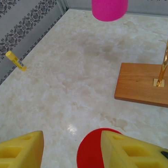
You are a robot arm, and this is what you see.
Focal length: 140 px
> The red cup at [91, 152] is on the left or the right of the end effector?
right
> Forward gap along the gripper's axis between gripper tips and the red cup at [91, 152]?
2.8 in
